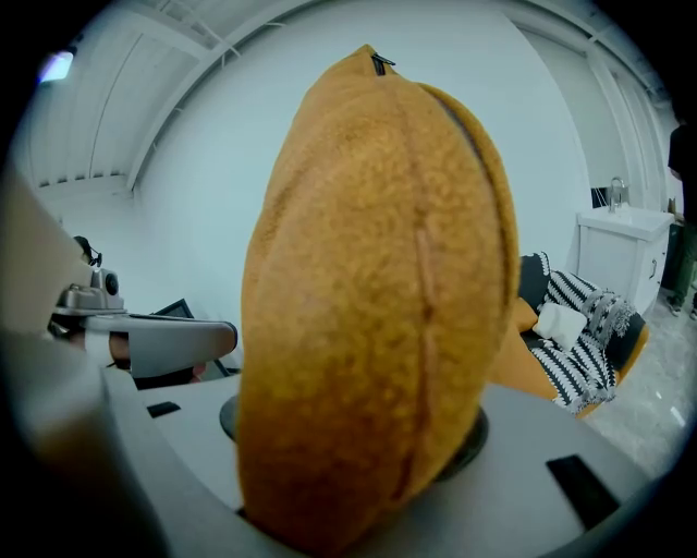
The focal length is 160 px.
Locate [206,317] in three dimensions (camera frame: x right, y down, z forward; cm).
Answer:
(-141.5, 39.6, 129.7)

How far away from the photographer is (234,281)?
1061mm

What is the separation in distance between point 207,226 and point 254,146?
2.165ft

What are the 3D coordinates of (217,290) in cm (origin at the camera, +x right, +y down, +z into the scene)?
(-108.6, 10.6, 113.3)

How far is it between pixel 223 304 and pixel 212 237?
559 mm

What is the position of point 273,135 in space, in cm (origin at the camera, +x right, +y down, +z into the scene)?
(-42.0, -78.2, 69.4)

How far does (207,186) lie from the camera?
2.806 ft

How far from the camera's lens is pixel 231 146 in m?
0.74

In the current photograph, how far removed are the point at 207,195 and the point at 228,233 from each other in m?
0.35

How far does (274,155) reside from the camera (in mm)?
733

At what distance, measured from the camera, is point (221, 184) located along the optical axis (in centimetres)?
83.6

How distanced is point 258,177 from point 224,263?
2.142 ft

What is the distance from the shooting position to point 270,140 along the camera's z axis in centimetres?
70.4

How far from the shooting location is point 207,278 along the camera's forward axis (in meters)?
1.11

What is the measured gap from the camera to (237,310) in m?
1.15

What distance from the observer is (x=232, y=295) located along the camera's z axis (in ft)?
3.65
